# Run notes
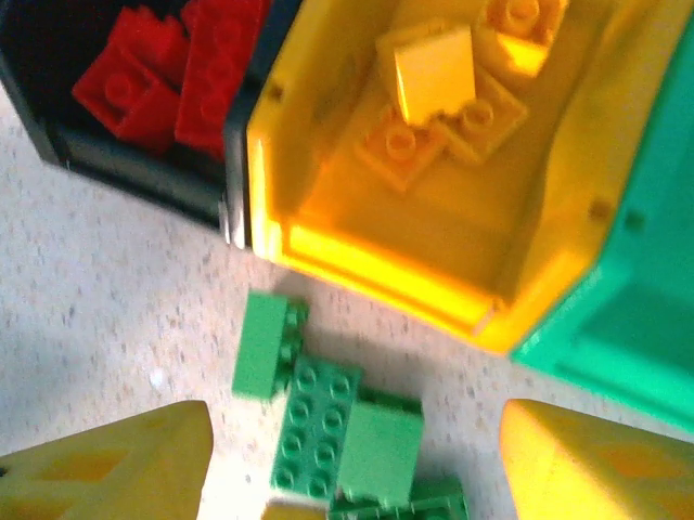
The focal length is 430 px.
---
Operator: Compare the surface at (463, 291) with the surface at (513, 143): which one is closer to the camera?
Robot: the surface at (463, 291)
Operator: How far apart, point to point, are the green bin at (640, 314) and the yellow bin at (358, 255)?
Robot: 13.8 cm
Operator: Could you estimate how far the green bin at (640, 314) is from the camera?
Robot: 19.8 cm
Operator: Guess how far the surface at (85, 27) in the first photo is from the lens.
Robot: 19.7 cm
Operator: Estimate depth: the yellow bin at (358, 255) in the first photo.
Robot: 17.4 cm
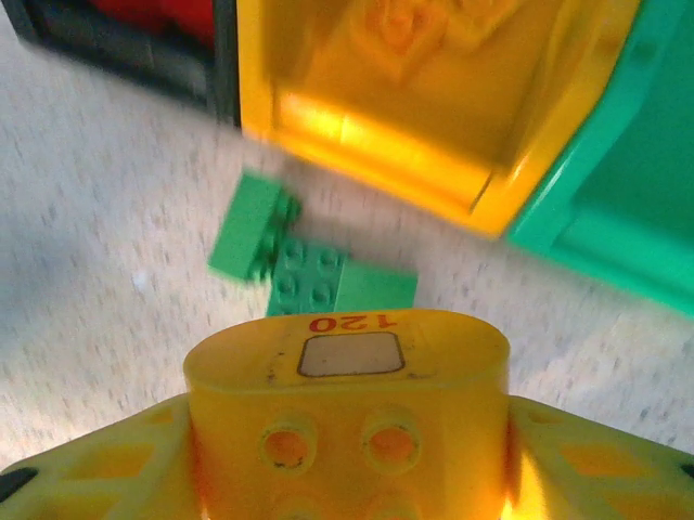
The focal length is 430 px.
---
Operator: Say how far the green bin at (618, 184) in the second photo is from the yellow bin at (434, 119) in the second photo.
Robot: 9.0 cm
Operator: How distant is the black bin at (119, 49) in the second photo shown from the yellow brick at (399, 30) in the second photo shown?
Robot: 12.5 cm
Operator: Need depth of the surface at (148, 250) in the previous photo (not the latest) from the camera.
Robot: 23.6 cm
